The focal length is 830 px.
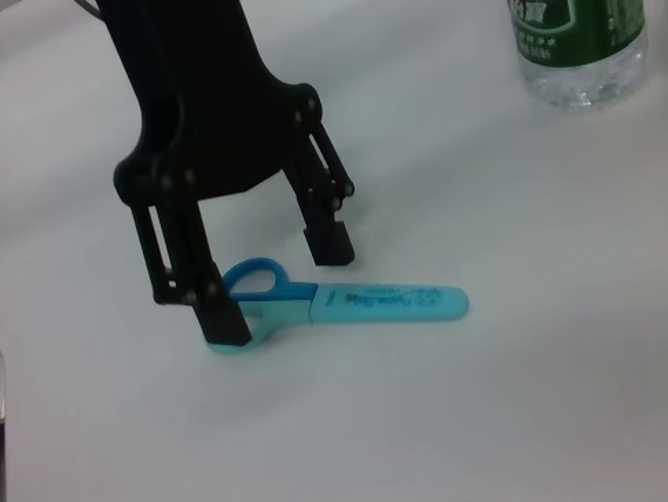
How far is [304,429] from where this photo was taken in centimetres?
32.8

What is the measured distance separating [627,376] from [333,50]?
29.0cm

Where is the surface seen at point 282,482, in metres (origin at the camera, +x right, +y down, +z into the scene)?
(-0.019, 0.086, 0.316)

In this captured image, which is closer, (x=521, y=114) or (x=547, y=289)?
(x=547, y=289)

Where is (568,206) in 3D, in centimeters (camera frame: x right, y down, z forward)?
(10.1, -1.9, 35.9)

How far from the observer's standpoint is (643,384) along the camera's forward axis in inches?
11.53

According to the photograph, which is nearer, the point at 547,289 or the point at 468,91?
the point at 547,289

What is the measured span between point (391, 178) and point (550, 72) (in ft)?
0.294

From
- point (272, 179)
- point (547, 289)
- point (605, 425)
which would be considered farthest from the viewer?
point (272, 179)

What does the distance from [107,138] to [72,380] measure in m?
0.191

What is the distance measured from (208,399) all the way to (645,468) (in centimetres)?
17.4

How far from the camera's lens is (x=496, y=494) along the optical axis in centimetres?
28.4

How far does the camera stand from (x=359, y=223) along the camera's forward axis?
1.301ft

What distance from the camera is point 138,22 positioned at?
27.8cm

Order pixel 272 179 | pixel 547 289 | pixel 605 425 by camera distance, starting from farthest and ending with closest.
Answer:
pixel 272 179 > pixel 547 289 > pixel 605 425

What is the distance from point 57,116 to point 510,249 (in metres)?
0.355

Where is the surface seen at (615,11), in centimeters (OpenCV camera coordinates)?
(12.0, -10.2, 35.5)

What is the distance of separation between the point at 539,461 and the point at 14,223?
34.6 cm

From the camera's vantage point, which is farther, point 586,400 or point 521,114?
point 521,114

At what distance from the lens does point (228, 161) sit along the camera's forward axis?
0.980ft

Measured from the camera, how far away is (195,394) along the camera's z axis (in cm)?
35.9

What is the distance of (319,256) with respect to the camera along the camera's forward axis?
1.218 ft

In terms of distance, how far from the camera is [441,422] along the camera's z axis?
1.015 ft
